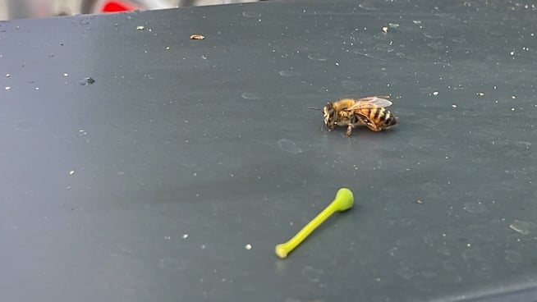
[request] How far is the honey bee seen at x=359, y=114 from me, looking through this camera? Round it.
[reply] The camera is 25 cm from the honey bee seen at x=359, y=114.
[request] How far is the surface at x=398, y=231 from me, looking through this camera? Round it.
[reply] The camera is 22 cm from the surface at x=398, y=231.
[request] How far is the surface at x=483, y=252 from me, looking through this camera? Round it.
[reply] The camera is 21 cm from the surface at x=483, y=252.
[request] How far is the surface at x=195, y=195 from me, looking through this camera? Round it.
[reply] The camera is 23 cm from the surface at x=195, y=195.
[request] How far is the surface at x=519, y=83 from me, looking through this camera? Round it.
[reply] The camera is 28 cm from the surface at x=519, y=83.
